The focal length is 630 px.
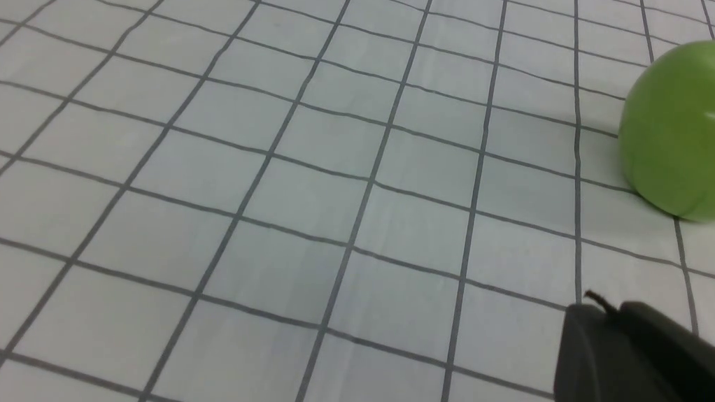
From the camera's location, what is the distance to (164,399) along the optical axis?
0.202m

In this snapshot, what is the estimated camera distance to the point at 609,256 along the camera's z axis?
0.895 feet

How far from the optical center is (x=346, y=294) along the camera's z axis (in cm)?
23.8

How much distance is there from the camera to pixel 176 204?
25.4cm

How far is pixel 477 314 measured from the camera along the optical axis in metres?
0.241

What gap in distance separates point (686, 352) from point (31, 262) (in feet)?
0.694

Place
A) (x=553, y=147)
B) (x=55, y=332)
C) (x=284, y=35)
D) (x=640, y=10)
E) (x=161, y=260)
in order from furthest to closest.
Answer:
(x=640, y=10)
(x=284, y=35)
(x=553, y=147)
(x=161, y=260)
(x=55, y=332)

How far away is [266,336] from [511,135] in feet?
0.546

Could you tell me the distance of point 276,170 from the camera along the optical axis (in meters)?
0.275

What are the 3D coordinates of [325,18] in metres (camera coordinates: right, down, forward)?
(-0.018, -0.105, 0.362)

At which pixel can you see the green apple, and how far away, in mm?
[711,132], 262 mm

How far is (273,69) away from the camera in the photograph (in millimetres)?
322

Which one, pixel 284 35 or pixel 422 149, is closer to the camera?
pixel 422 149

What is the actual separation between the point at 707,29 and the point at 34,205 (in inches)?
16.93

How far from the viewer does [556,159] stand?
1.021 feet

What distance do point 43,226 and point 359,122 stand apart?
0.472 ft

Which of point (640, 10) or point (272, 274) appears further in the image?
point (640, 10)

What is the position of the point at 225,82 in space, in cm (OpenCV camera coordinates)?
(-6.5, -5.8, 31.0)
